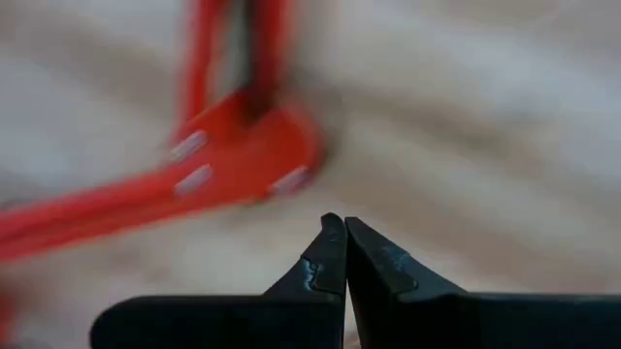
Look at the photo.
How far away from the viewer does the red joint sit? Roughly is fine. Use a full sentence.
The camera is separated from the red joint by 134 mm.
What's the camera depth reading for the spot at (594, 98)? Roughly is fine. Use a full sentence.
As far as I can tell, the spot at (594, 98) is 105 mm from the camera.
